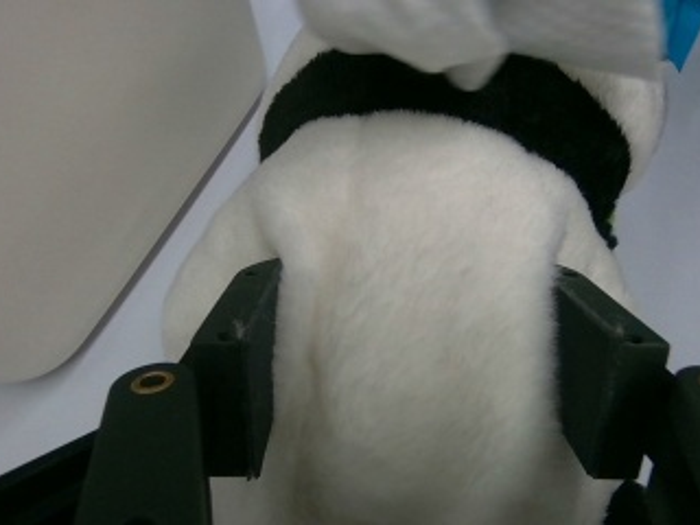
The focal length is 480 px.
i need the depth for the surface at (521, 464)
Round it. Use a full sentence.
The surface at (521, 464) sits 8 cm from the camera.

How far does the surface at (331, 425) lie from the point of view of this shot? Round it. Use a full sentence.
The camera's distance to the surface at (331, 425) comes out to 8 cm.

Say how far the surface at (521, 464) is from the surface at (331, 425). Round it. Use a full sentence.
A string stretched from the surface at (521, 464) to the surface at (331, 425) would measure 3 cm.

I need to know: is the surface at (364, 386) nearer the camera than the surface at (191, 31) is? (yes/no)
Yes.

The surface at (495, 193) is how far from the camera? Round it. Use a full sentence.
The estimated depth of the surface at (495, 193) from the camera is 8 cm.

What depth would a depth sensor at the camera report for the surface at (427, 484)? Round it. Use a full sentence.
The range from the camera to the surface at (427, 484) is 8 cm.

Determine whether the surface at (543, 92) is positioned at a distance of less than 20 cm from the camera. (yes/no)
Yes.

